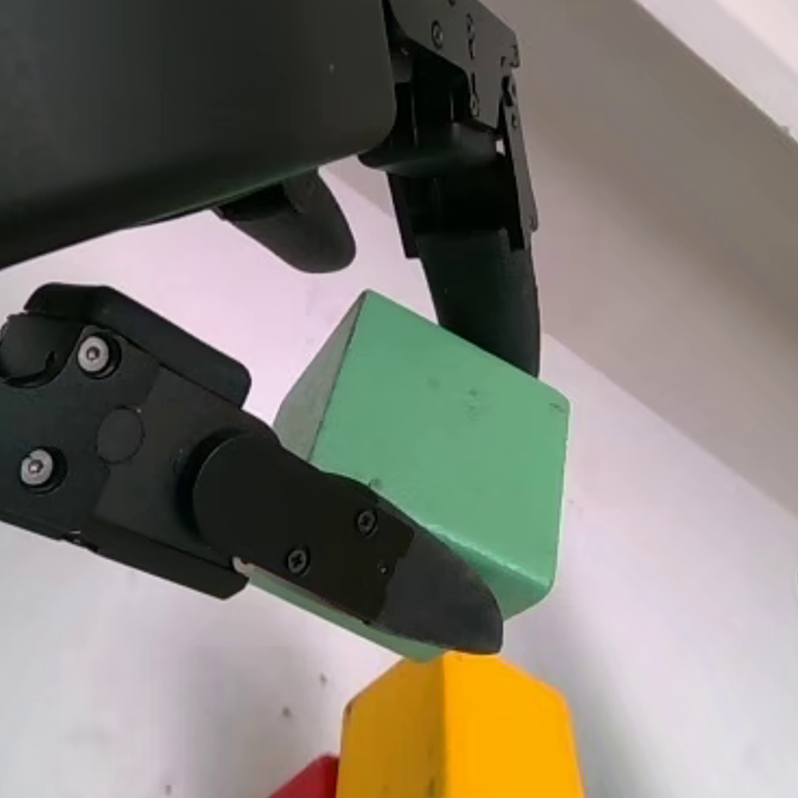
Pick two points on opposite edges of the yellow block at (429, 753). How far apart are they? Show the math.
Real span ≈ 5.9 cm
Edges: (343, 753), (575, 753)
Span in the image = 575 - 343 = 232 px
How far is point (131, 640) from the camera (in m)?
0.272
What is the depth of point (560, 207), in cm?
65.9
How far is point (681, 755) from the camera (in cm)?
38.5
